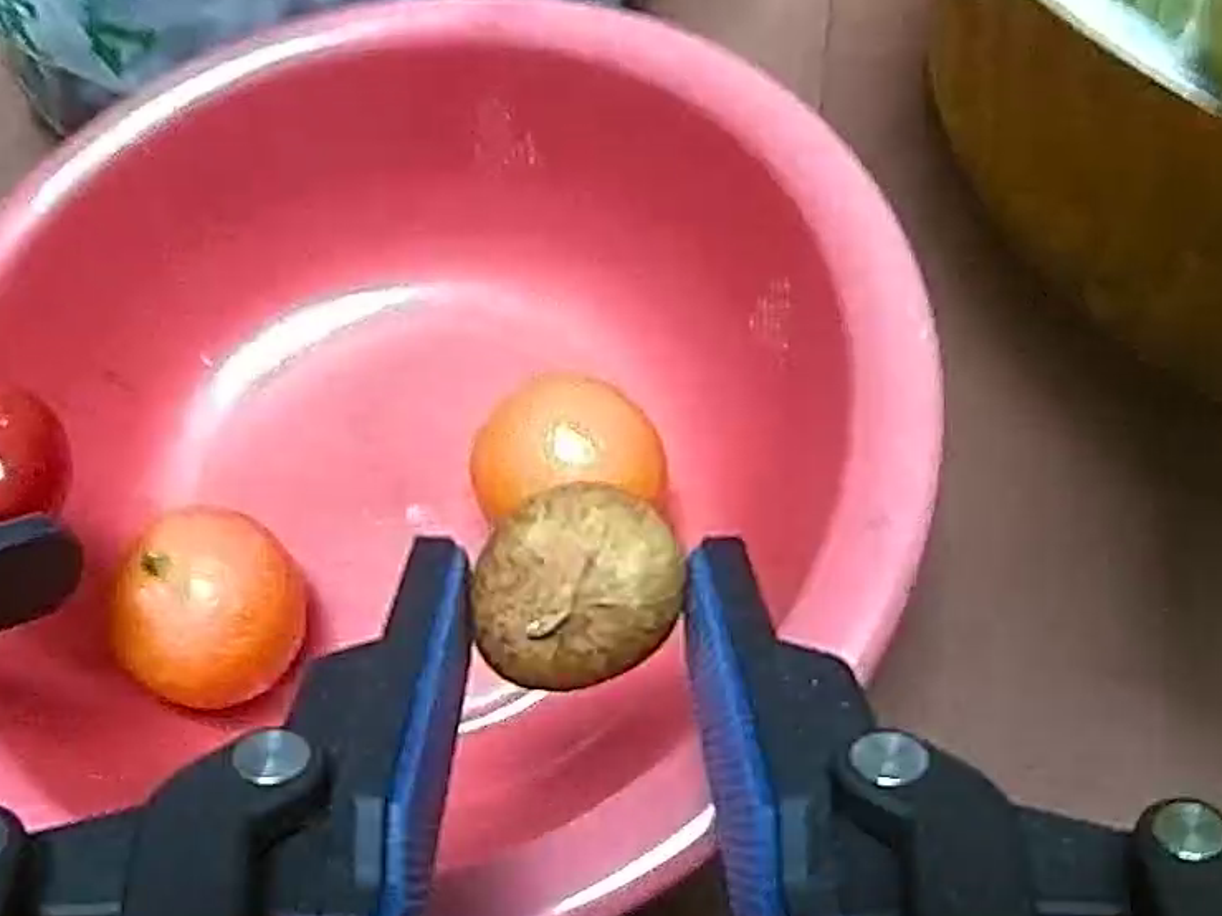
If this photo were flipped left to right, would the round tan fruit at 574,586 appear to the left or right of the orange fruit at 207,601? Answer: left
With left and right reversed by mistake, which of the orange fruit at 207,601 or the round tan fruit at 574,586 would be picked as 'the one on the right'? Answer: the orange fruit
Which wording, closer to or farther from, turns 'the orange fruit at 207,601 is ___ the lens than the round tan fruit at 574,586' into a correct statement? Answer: farther from
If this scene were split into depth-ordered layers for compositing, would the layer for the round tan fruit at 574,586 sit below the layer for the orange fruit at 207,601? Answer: no
